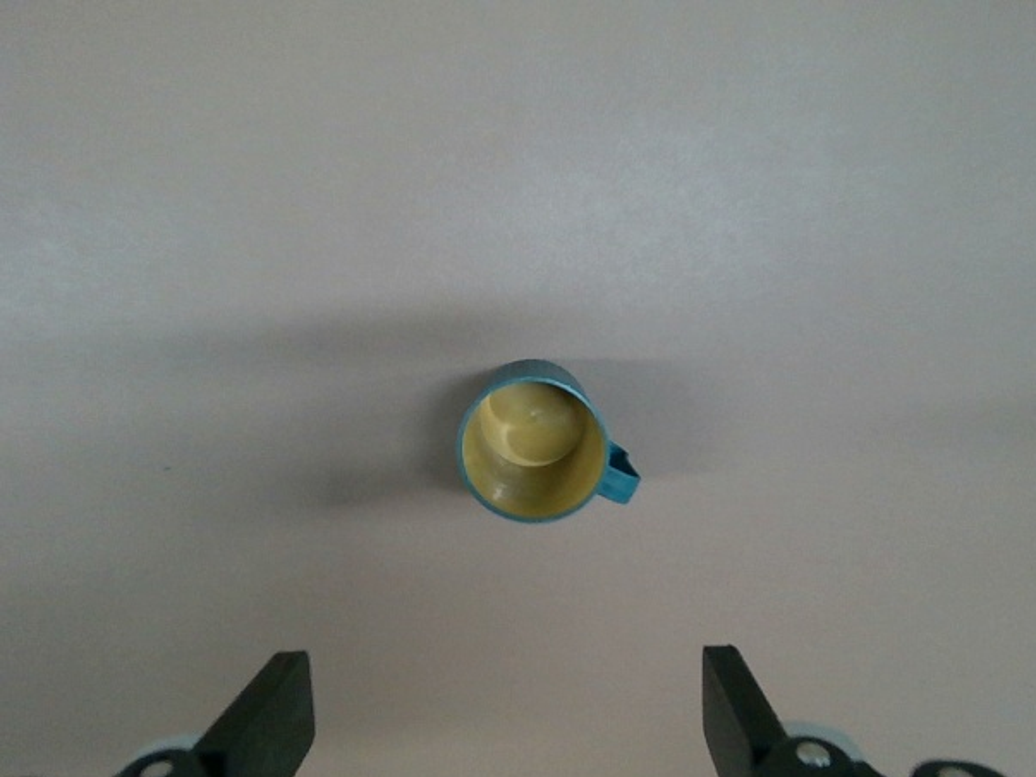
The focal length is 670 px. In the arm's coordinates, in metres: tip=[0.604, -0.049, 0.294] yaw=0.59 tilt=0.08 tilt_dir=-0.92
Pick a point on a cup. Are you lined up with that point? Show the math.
Cup: pixel (540, 456)
Going straight down, the gripper lands at: (531, 417)
Offset right in the image ~ 0.005 m
Offset up in the image ~ -0.028 m
Image right, in the arm's axes = (cos(yaw), sin(yaw)) = (cos(0.59), sin(0.59)) = (0.831, 0.556)
Image up, in the arm's axes = (-sin(yaw), cos(yaw)) = (-0.556, 0.831)
Move = offset right * image right + offset up * image up = 0.005 * (0.831, 0.556) + (-0.028) * (-0.556, 0.831) = (0.020, -0.020) m
Target = tip + move = (0.604, -0.049) + (0.020, -0.020) = (0.624, -0.069) m
Distance to move = sqrt(0.020**2 + (-0.020)**2) = 0.028 m
Lined up (within 0.02 m)? 0.028 >= 0.02, so no
